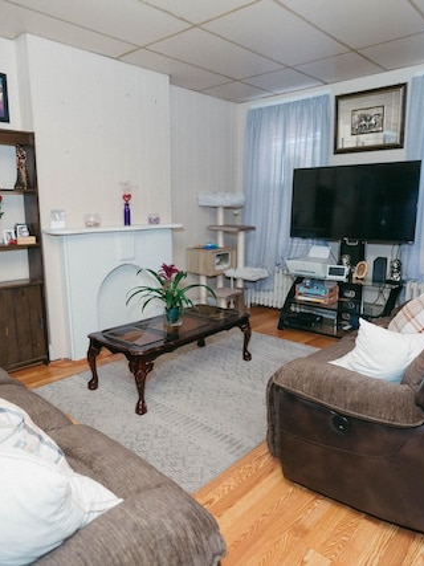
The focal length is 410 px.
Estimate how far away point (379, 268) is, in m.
3.951
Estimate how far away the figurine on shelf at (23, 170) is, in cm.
323.6
